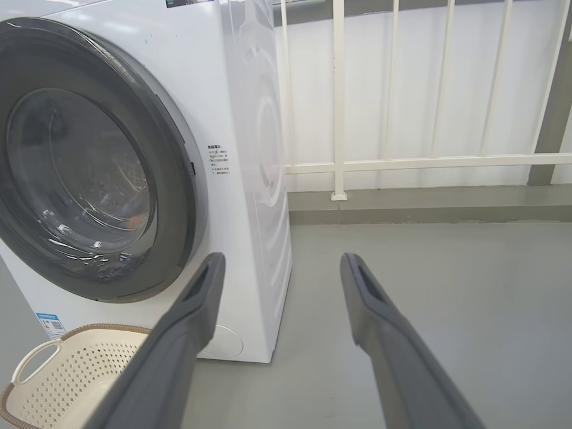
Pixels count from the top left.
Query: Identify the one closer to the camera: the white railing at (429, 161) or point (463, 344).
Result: point (463, 344)
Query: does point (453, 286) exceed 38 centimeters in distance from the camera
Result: yep
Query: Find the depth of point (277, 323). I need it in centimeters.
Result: about 67.4 centimeters
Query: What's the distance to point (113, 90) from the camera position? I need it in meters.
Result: about 0.377 meters
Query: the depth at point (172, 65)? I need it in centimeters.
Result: about 38.4 centimeters
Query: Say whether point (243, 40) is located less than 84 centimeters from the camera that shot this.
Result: yep
